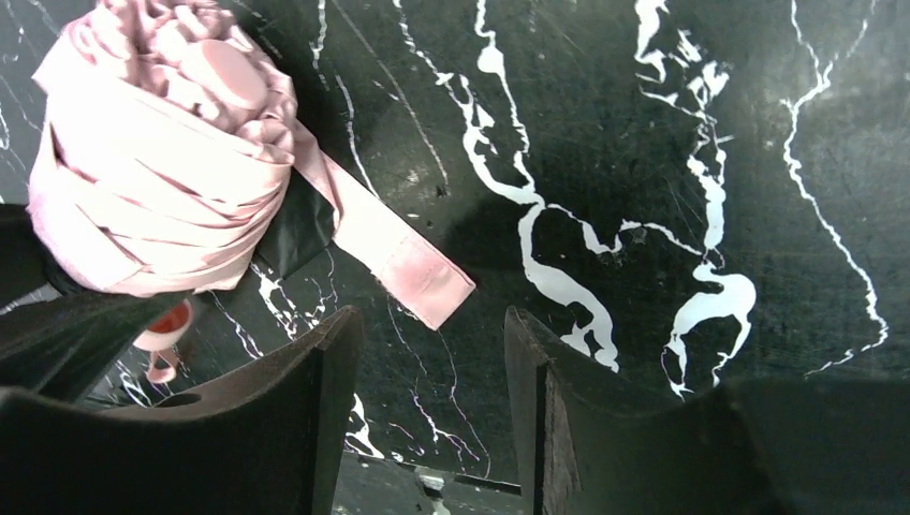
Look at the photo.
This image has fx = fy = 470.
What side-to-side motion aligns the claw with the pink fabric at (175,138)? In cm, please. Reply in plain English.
Looks like 6.5 centimetres left.
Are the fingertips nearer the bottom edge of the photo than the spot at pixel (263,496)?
No.
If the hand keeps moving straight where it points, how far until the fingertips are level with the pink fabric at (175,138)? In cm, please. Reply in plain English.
Roughly 2.1 centimetres ahead of the tips.
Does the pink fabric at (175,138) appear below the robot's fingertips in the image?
No.
